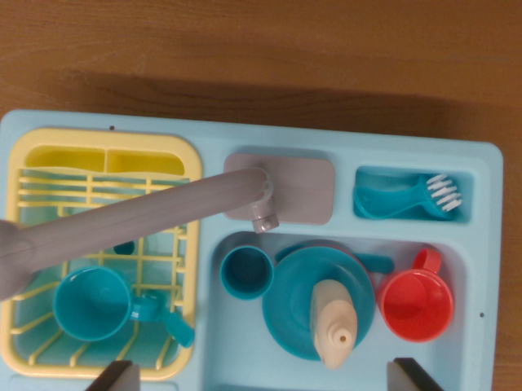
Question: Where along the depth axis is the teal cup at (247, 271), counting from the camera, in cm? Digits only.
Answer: 58.7

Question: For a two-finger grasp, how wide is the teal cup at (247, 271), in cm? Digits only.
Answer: 5.7

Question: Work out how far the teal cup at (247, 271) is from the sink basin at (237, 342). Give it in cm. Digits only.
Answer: 8.8

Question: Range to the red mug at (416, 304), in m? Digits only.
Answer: 0.600

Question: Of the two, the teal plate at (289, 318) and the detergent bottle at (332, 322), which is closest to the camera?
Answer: detergent bottle

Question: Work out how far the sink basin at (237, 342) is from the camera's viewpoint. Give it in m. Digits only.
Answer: 0.599

